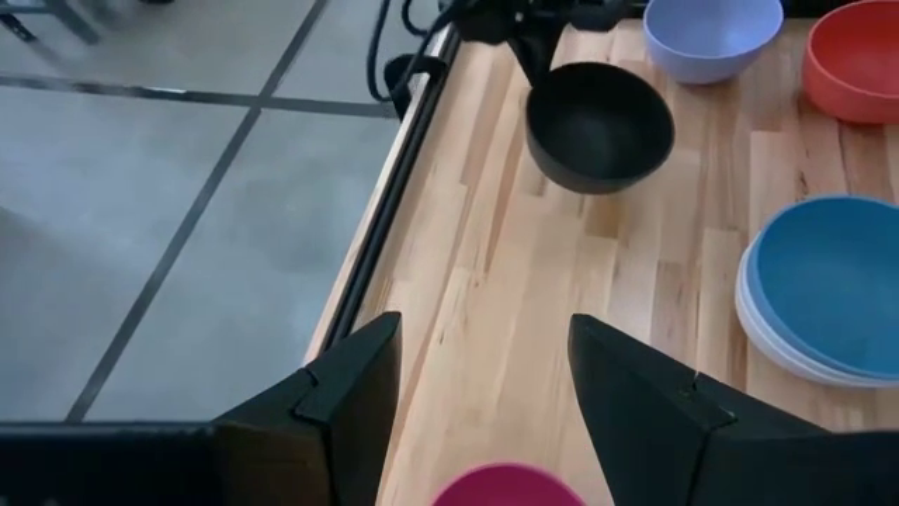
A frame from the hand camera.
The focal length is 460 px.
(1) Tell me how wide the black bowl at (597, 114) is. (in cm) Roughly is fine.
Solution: 14
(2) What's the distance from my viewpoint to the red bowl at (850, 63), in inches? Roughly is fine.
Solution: 20
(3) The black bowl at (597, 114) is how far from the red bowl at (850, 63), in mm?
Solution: 312
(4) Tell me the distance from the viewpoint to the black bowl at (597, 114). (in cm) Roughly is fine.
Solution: 49
